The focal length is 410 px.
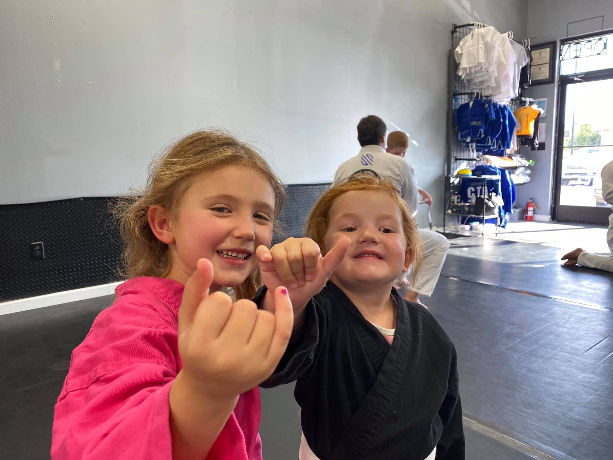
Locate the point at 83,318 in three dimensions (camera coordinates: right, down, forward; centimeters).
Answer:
(-144, 57, 265)

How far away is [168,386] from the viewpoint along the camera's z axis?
41 centimetres

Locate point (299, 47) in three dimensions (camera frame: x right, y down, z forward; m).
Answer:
(-0.07, -1.88, 4.24)

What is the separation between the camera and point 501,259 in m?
4.40

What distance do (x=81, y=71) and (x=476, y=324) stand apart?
10.4ft

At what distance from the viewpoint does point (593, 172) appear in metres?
7.23

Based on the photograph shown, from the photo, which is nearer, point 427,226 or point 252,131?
point 252,131

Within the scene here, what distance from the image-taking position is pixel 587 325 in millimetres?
2543

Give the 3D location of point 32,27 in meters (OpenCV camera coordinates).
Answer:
(-1.81, -1.34, 2.71)

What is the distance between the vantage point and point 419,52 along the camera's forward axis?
565 cm

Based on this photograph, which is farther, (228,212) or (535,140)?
(535,140)

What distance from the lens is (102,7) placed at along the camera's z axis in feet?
9.74

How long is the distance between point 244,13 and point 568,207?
658 centimetres

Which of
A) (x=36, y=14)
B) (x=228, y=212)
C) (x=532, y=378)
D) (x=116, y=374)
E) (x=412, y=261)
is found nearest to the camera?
(x=116, y=374)

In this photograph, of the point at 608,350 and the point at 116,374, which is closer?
the point at 116,374

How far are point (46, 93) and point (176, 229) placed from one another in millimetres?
2726

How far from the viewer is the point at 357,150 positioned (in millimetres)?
4875

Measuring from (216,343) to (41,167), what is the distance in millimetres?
3067

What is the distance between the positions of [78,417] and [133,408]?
8cm

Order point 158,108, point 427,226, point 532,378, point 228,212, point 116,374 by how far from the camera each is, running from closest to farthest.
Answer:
point 116,374 → point 228,212 → point 532,378 → point 158,108 → point 427,226

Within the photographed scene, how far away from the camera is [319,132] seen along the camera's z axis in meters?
4.49

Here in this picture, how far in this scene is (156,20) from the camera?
3227mm

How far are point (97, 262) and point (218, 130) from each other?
8.77 feet
